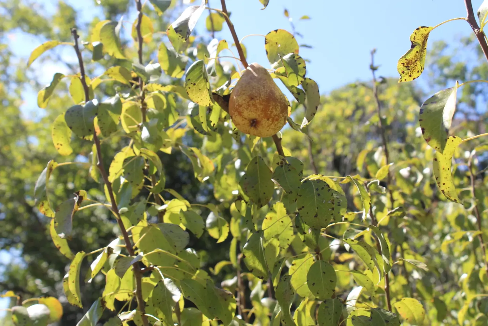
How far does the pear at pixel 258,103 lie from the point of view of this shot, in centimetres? 66.7 centimetres.
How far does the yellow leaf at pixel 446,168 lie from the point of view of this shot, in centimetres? 60.1 centimetres.
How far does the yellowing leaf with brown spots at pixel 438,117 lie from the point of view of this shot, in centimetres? 56.0 centimetres.
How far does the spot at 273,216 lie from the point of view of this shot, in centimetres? 73.1 centimetres.
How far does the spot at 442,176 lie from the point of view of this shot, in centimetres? 60.3 centimetres.
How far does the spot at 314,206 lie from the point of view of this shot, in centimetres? 65.2 centimetres.
